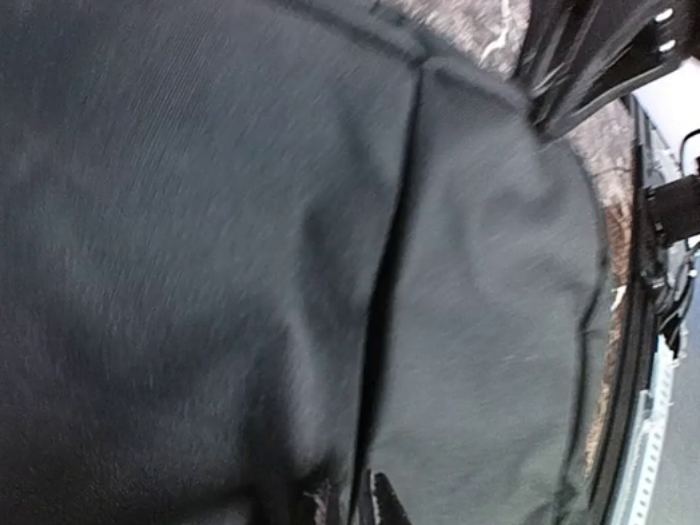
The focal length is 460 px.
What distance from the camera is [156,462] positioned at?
0.08 metres

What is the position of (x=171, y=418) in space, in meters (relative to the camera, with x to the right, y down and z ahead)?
(-0.037, 0.033, 0.087)

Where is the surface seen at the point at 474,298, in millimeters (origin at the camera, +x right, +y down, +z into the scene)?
(38, 11, 137)

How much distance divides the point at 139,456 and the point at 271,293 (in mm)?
46

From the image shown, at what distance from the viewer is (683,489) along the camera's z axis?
0.36 meters

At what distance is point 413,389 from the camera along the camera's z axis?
12.1cm

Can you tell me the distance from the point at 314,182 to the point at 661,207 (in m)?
0.44

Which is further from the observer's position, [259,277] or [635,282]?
[635,282]

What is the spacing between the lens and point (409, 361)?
120mm

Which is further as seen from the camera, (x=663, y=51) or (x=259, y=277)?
(x=663, y=51)

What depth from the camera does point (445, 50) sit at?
0.14m

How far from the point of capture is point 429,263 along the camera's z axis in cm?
12.7

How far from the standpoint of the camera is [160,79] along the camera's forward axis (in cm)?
9.8

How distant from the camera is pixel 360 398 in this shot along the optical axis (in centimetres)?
11.0

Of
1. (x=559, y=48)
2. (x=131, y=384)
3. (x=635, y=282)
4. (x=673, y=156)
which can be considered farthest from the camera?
(x=673, y=156)

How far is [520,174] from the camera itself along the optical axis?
152 mm

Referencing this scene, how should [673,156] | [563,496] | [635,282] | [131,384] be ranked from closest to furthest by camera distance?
[131,384]
[563,496]
[635,282]
[673,156]

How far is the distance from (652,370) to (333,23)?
1.347 feet

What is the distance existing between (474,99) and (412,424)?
10.5 centimetres

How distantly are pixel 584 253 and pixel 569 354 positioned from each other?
0.133 ft

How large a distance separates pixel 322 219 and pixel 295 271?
0.01m

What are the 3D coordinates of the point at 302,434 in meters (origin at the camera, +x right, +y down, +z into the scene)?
(-0.011, 0.039, 0.098)

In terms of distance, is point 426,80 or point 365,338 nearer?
point 365,338
